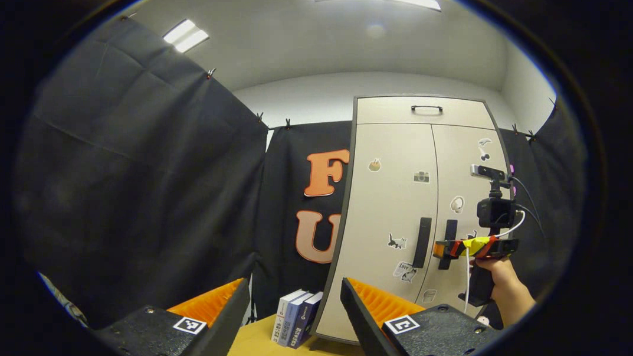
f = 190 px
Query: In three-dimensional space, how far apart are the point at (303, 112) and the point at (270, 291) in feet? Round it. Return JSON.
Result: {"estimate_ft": 7}
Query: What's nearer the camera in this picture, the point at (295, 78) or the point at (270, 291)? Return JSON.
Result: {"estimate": "point at (270, 291)"}
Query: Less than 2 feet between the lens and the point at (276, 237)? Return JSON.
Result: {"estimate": false}
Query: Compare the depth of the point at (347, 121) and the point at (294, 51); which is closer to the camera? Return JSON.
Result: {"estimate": "point at (347, 121)"}
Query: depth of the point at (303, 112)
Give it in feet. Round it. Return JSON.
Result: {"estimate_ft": 7}
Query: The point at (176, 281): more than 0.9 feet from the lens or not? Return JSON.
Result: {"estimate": true}
